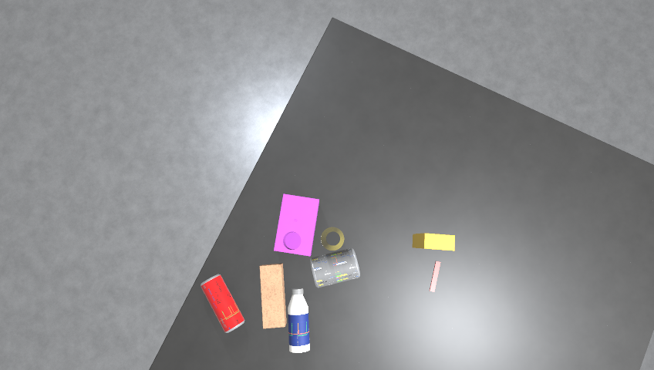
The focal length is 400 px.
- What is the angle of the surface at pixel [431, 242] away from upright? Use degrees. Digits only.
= 90
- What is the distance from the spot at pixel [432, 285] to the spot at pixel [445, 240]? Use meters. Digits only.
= 0.162
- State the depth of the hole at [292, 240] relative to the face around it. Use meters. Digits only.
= 0.056
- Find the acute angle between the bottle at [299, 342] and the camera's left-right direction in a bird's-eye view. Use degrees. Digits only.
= 87
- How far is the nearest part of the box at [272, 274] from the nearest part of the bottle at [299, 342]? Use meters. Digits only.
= 0.006
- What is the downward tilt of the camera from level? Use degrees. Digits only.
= 82
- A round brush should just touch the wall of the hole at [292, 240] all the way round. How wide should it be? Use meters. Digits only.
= 0.043
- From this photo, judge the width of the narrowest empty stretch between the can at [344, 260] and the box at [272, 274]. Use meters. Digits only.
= 0.070
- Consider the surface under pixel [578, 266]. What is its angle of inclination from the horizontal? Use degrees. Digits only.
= 0
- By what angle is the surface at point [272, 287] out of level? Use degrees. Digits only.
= 0
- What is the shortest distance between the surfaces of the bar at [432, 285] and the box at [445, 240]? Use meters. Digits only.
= 0.029
